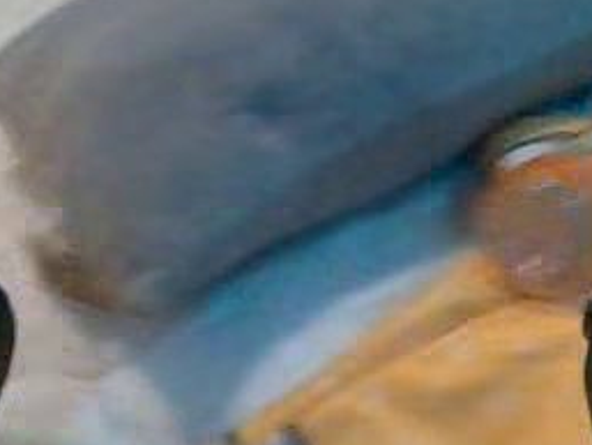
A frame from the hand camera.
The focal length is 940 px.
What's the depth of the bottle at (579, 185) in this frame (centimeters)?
38.4

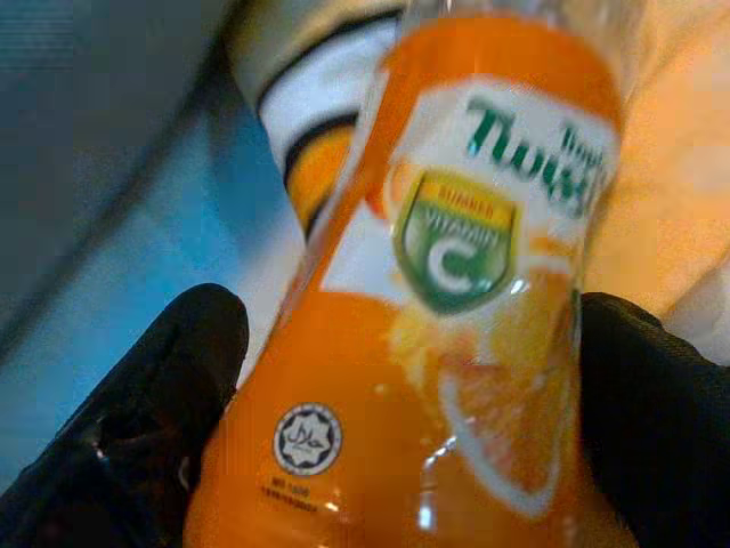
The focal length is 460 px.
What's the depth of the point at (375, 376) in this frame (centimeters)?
6.2

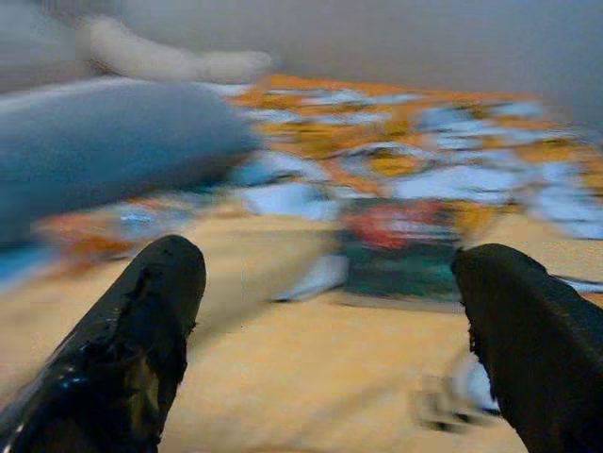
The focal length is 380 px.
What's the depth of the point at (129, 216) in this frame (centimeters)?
38.1

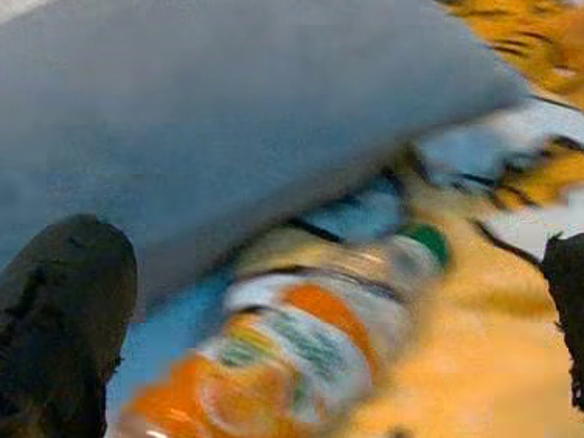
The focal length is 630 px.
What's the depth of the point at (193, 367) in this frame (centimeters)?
23.5

